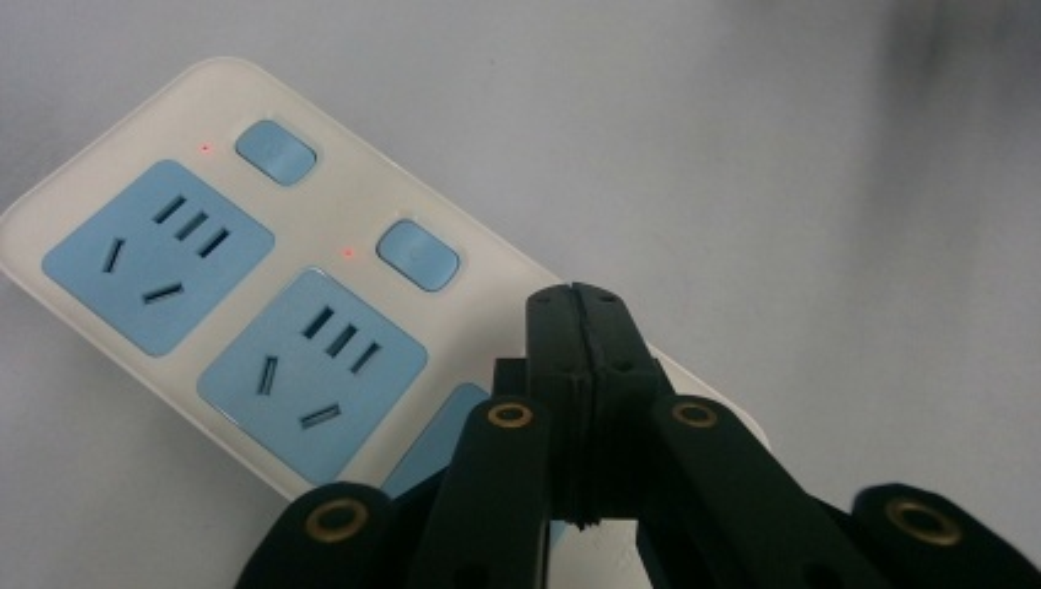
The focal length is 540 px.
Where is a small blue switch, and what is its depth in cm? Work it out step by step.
Position in the image: (268, 146)
Edge pixels: (247, 131), (304, 174)
Size in the image = √((304 − 247)² + (174 − 131)²) = 71 px
True size ≈ 1.8 cm
Depth = focal length × true size / size in the image = 540 × 1.8 / 71 = 13.7 cm
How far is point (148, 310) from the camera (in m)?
0.11
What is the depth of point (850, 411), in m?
0.15
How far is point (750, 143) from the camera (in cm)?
18.0
